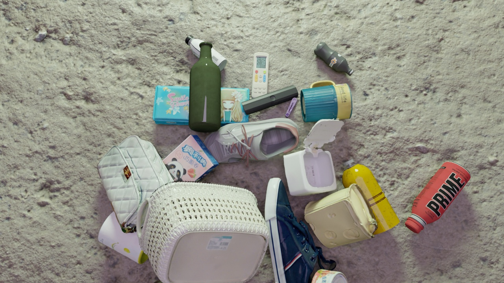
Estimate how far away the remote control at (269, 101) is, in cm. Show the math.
Edges: (243, 109), (297, 90)
Actual size parallel to the image plane ≈ 13.7 cm
Size in the image = √((297 − 243)² + (109 − 90)²) = 57 px
Focal length ≈ 360 px
Depth = focal length × actual size ÷ size in the image = 360 × 13.7 ÷ 57 = 86.5 cm
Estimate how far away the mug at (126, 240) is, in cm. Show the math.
Edges: (103, 223), (145, 262)
Actual size parallel to the image plane ≈ 12.5 cm
Size in the image = √((145 − 103)² + (262 − 223)²) = 57 px
Depth = focal length × actual size ÷ size in the image = 360 × 12.5 ÷ 57 = 78.9 cm
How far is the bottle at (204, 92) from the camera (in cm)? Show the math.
Edges: (204, 41), (204, 132)
Actual size parallel to the image plane ≈ 20.7 cm
Size in the image = 132 − 41 = 91 px
Depth = focal length × actual size ÷ size in the image = 360 × 20.7 ÷ 91 = 81.9 cm
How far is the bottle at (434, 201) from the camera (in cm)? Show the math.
Edges: (461, 165), (410, 230)
Actual size parallel to the image plane ≈ 18.2 cm
Size in the image = √((461 − 410)² + (230 − 165)²) = 83 px
Depth = focal length × actual size ÷ size in the image = 360 × 18.2 ÷ 83 = 78.9 cm
